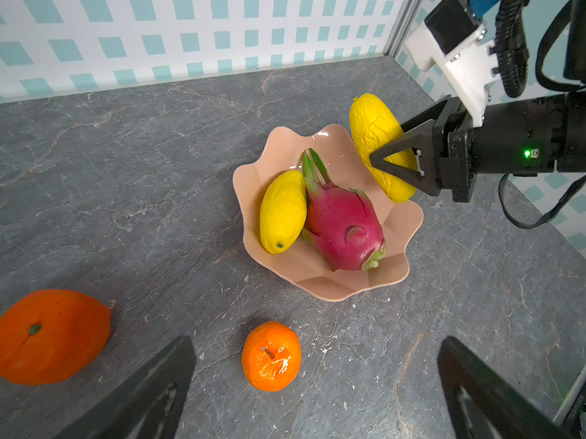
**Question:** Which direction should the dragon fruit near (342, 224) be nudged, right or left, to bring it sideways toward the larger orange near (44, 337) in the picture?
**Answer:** Left

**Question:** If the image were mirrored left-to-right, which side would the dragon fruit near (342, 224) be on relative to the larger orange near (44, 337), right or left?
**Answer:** Left

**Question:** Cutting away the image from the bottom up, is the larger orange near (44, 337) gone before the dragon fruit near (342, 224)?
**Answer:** Yes

